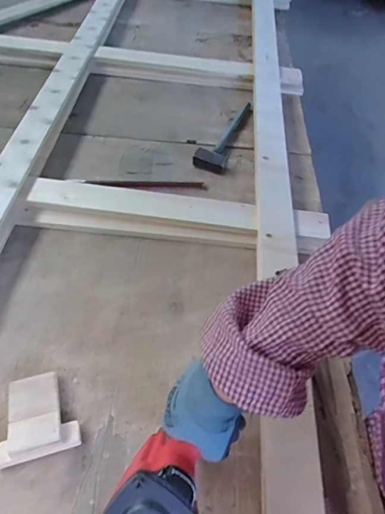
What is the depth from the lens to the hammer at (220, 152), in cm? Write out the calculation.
Edge pixels: (248, 102), (215, 173)
Physical size across the line of sight ≈ 20.7 cm
Apparent size = sqrt((248 - 215)^2 + (173 - 102)^2) = 78 px
Focal length ≈ 390 px
Depth = focal length * physical size / apparent size = 390 * 20.7 / 78 = 103.5 cm
